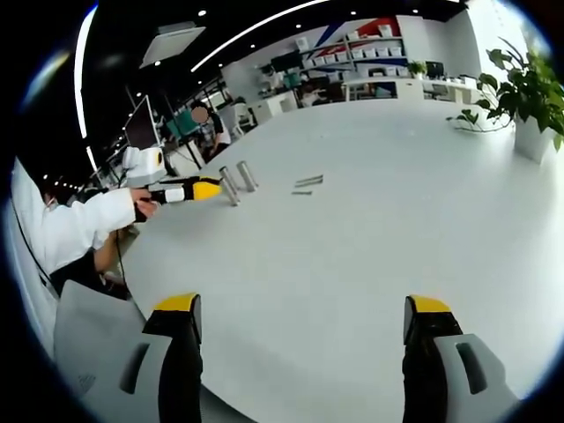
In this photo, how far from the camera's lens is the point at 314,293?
180 mm

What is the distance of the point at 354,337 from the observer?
13.3 cm

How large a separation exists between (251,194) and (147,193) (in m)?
0.207

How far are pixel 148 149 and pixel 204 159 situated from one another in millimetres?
2148

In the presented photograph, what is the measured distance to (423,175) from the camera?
25.4 centimetres

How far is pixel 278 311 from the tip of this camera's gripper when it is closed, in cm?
6.5

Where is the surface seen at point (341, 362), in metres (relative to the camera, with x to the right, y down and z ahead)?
(0.041, 0.124, 0.118)

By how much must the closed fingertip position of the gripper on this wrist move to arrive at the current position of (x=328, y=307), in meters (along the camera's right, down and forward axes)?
(0.030, 0.027, 0.037)

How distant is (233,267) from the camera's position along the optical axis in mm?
240

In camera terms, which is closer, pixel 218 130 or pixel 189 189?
pixel 189 189

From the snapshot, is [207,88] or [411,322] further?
[207,88]

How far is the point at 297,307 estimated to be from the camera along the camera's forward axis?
0.568 ft

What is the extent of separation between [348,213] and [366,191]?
0.055m

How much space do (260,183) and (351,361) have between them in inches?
14.17

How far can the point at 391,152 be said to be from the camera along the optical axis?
337 mm

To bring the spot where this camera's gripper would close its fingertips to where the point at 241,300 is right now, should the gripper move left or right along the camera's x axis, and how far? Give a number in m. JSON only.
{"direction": "left", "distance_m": 0.065}

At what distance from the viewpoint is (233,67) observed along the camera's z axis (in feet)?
12.907

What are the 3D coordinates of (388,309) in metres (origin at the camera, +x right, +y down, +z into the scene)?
(0.087, 0.086, 0.140)

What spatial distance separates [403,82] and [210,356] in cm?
298.4

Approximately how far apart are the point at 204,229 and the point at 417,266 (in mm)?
349

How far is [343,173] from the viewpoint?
1.073 ft

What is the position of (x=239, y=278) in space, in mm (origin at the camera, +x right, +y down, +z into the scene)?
(-68, 80, 222)

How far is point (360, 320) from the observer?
142 mm

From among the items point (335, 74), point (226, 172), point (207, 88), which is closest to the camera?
point (226, 172)

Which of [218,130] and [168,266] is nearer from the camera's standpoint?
[168,266]

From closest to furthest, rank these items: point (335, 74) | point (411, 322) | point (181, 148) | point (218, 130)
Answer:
point (411, 322) → point (181, 148) → point (218, 130) → point (335, 74)

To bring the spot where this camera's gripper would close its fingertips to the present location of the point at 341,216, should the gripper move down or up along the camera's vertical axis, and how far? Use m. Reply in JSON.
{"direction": "up", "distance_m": 0.061}
